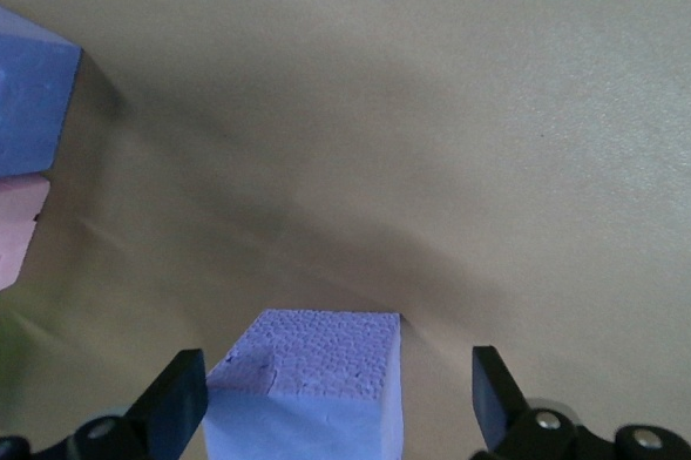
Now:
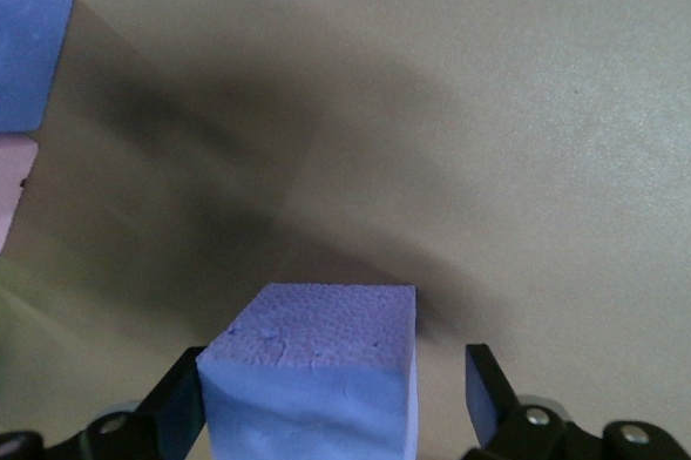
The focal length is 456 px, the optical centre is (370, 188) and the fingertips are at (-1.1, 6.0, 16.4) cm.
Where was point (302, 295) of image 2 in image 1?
[294, 321]
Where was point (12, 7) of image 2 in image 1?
[27, 65]
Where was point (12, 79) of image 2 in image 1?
[27, 127]
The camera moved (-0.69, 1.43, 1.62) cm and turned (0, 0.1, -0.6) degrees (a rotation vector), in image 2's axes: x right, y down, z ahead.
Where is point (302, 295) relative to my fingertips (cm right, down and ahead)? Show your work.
Match in image 1: (294, 321)
Lens distortion: small
Without the rotation = (294, 321) rotated by (0, -0.1, 0.6) degrees = (292, 320)
Parallax in y = 320 − 295 = 25 px
Pixels from centre = 320 − 188 = 132 px
Depth = (focal length × move down − pixels from centre × move ahead) ÷ parallax = (456 × 1.43 − 132 × 1.62) ÷ 25 = (652.08 − 213.84) ÷ 25 = 438.24 ÷ 25 = 17.5 cm
Right of the camera = (x − centre x) × depth ÷ focal length = (302 − 370) × 17.5 ÷ 456 = -2.6 cm
Down from the camera = (y − centre y) × depth ÷ focal length = (295 − 188) × 17.5 ÷ 456 = 4.1 cm
Offset = (right, down, depth) − fingertips = (-2.6, 4.1, 17.5) − (-1.1, 6.0, 16.4) = (-1.5, -1.9, 1.1) cm
Would closing now pinch that exact spot? maybe
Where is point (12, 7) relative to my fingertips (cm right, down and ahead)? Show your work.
Match in image 1: (27, 65)
Lens distortion: small
Without the rotation = (27, 65) rotated by (0, -0.1, 0.6) degrees = (27, 61)
Parallax in y = 61 − 7 = 54 px
Pixels from centre = 61 − 188 = -127 px
Depth = (focal length × move down − pixels from centre × move ahead) ÷ parallax = (456 × 1.43 − (-127) × 1.62) ÷ 54 = (652.08 − (-205.74)) ÷ 54 = 857.82 ÷ 54 = 15.9 cm
Right of the camera = (x − centre x) × depth ÷ focal length = (12 − 370) × 15.9 ÷ 456 = -12.5 cm
Down from the camera = (y − centre y) × depth ÷ focal length = (7 − 188) × 15.9 ÷ 456 = -6.3 cm
Offset = (right, down, depth) − fingertips = (-12.5, -6.3, 15.9) − (-1.1, 6.0, 16.4) = (-11.4, -12.3, -0.5) cm
Would closing now pinch that exact spot? no
